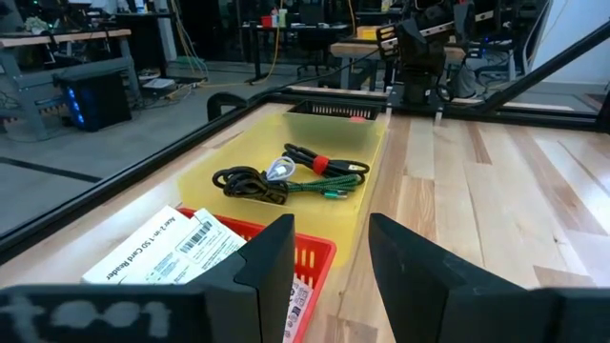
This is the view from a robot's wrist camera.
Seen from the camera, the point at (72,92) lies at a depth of 284 centimeters.
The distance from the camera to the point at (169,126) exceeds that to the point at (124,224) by 279 centimeters.
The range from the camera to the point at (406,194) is 41 centimeters.
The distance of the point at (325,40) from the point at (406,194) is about 423 centimeters.
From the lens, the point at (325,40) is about 421 centimeters away.
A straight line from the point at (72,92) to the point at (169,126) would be 87 centimeters long.
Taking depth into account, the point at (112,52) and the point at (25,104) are 106 centimeters apart.
